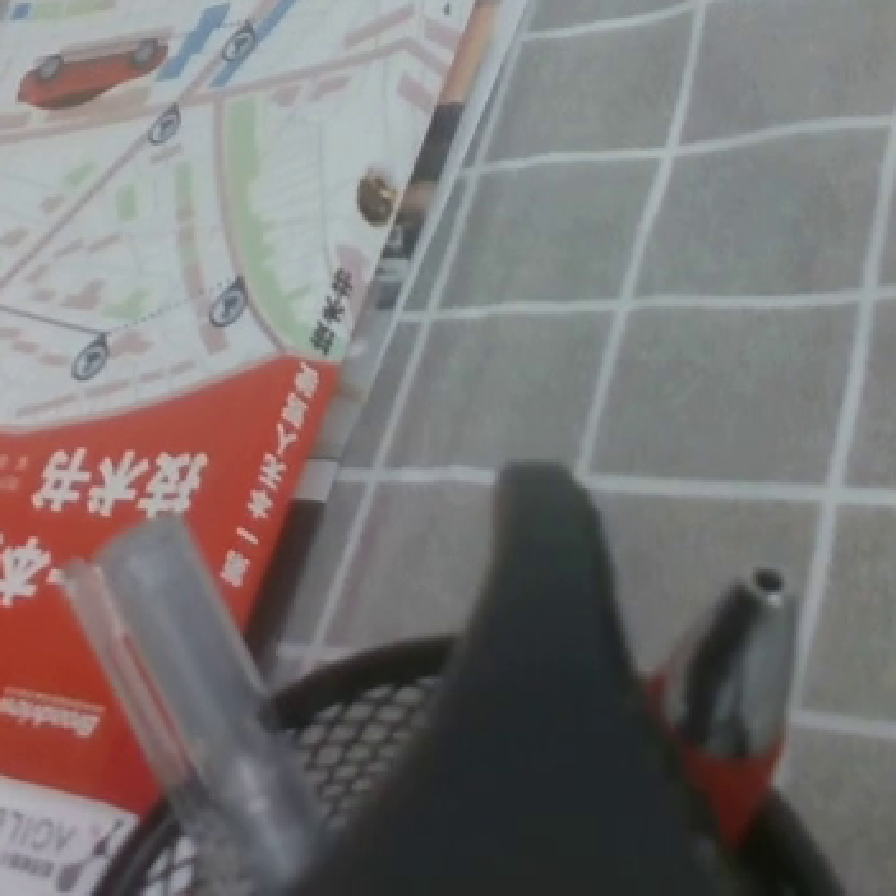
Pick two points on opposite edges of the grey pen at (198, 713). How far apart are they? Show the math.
Physical span: about 1.4 cm
Edge pixels: (140, 742), (262, 682)
Apparent span = sqrt((262 - 140)^2 + (742 - 682)^2) = 136 px
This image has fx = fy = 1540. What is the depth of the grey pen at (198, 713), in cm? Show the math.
Depth = focal length * physical span / apparent span = 1540 * 1.4 / 136 = 15.9 cm
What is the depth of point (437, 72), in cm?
36.5
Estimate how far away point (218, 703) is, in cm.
14.6
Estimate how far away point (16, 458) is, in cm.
35.6
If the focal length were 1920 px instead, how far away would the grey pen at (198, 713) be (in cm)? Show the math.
Depth = focal length * physical span / apparent span = 1920 * 1.4 / 136 = 19.8 cm
